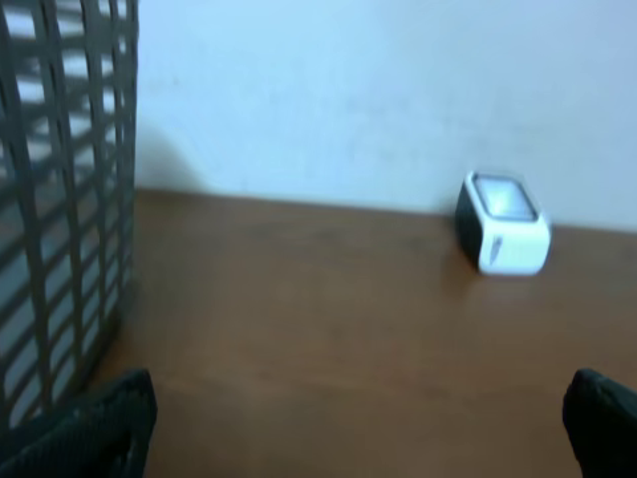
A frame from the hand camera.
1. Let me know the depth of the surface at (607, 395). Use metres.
0.075m
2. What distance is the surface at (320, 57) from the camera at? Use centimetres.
55.0cm
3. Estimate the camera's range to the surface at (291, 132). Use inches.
23.5in
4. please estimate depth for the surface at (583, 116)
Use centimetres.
58.3cm
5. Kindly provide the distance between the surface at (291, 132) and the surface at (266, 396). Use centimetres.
38.8cm
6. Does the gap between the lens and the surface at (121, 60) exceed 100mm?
Yes
